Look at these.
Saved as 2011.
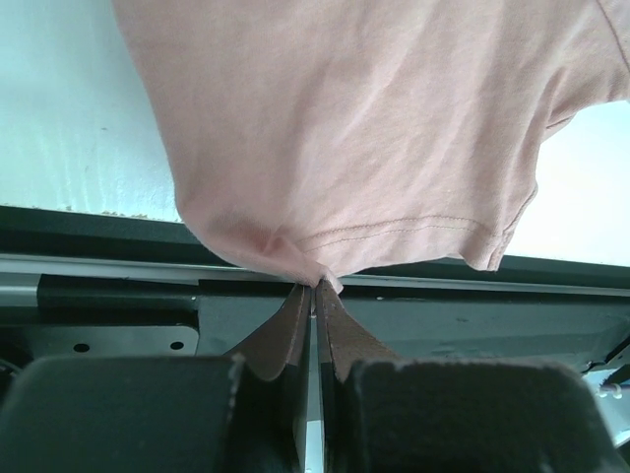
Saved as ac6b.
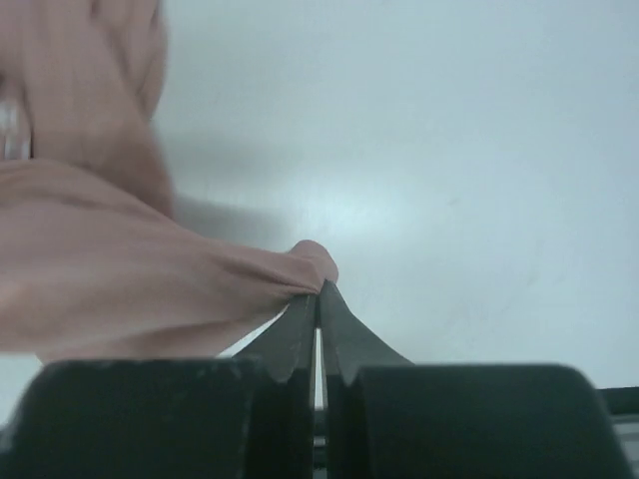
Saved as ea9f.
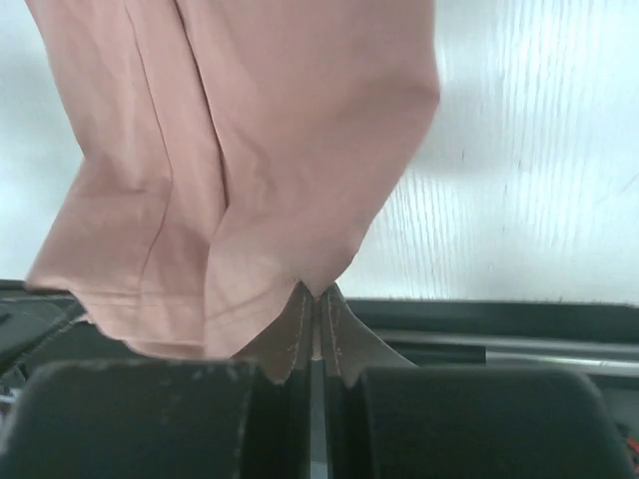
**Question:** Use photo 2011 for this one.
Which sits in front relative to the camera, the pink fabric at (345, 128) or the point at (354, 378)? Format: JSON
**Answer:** {"answer": "point at (354, 378)"}

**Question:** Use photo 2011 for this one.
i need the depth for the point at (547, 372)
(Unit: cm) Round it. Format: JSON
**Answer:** {"answer_cm": 3}

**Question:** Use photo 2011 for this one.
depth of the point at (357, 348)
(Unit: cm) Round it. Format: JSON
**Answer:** {"answer_cm": 8}

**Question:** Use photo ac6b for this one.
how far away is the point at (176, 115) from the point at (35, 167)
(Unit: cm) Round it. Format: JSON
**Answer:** {"answer_cm": 10}

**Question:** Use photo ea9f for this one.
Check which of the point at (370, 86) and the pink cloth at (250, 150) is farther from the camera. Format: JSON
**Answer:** {"answer": "pink cloth at (250, 150)"}

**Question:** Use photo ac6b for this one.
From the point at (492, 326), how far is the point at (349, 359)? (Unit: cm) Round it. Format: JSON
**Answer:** {"answer_cm": 32}

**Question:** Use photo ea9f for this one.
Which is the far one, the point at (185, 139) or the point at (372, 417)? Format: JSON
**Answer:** {"answer": "point at (185, 139)"}

